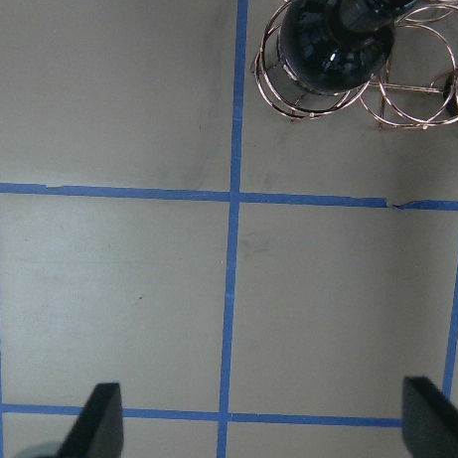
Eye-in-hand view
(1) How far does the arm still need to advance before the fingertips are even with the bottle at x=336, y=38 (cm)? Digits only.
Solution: 12.2
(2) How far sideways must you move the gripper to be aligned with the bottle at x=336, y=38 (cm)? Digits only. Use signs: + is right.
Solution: 5.3
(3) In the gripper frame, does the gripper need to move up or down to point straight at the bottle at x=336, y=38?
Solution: up
